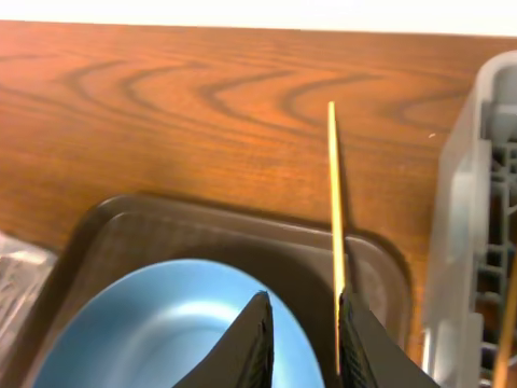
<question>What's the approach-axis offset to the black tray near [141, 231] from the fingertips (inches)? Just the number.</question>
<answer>8.1</answer>
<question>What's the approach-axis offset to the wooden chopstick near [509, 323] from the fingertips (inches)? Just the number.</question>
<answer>3.6</answer>
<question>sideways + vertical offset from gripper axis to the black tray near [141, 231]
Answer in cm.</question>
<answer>left by 14.5; down by 9.5</answer>
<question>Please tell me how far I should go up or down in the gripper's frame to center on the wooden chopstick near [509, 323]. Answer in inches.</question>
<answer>down by 3.7</answer>
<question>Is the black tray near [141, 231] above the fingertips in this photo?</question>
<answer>yes</answer>
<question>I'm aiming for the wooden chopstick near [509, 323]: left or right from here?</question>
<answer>right</answer>
